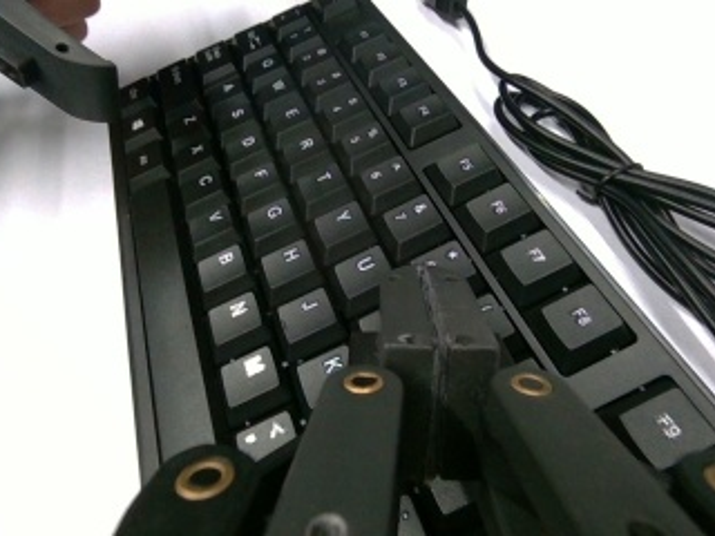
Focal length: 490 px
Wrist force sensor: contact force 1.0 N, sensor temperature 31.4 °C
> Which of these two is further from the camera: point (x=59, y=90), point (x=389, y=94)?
point (x=389, y=94)
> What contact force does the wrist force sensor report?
1.0 N
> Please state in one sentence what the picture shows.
The picture shows a dark gripper positioned over a black keyboard on a white surface, with a coiled cable nearby.
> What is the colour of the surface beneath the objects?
The surface is white.
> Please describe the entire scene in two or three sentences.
A black computer keyboard lies diagonally on a plain white surface, with a bundled black cable beside it. The closed jaws of a dark gripper extend over the keys from the bottom of the view. At the upper left, a dark object and part of a person's hand are partly visible.
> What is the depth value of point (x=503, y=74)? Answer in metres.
0.175
